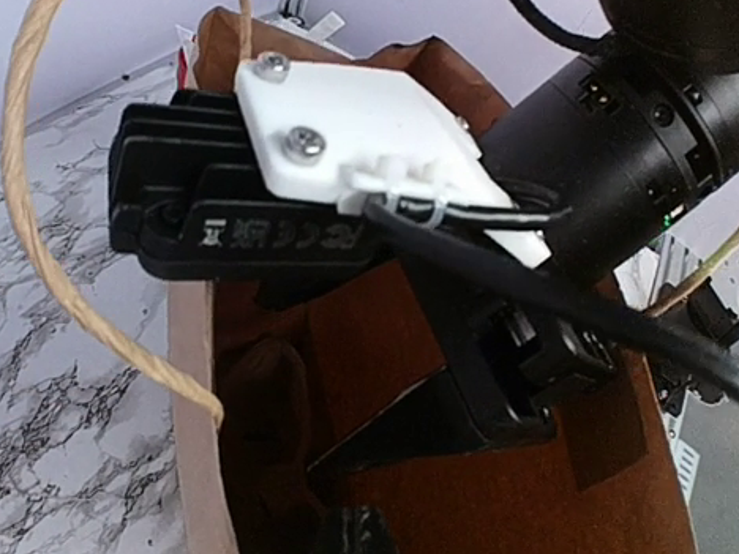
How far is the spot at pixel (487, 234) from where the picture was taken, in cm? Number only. 11.5
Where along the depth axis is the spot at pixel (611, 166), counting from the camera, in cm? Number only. 12.1
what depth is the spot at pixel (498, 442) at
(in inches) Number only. 4.7
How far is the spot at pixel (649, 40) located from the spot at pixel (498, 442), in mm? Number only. 97
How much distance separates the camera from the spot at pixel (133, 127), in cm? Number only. 8.1
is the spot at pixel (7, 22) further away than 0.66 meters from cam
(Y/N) N.
